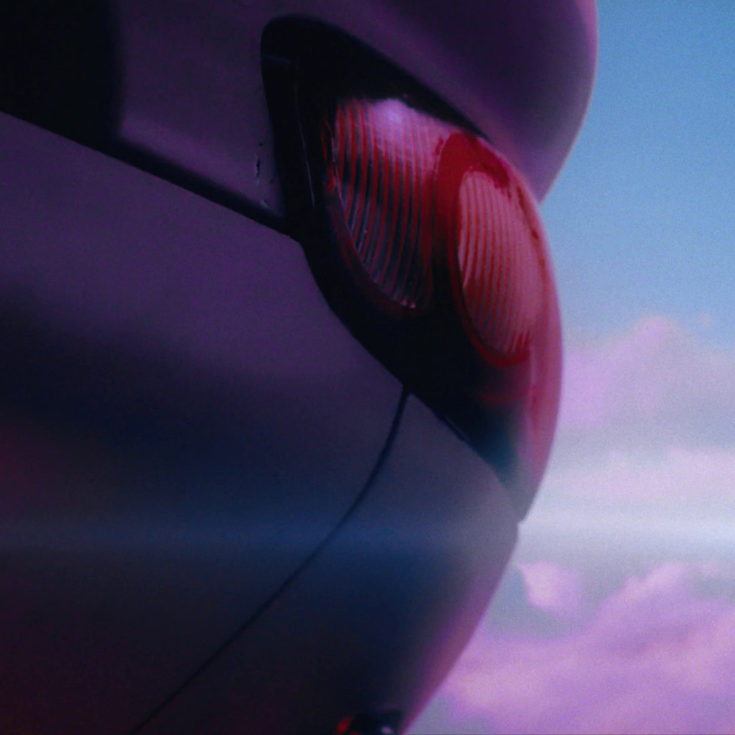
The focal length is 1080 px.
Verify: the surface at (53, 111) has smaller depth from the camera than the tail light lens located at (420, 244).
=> Yes
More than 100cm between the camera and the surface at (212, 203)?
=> No
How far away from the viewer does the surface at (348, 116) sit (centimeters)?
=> It's 76.0cm away.
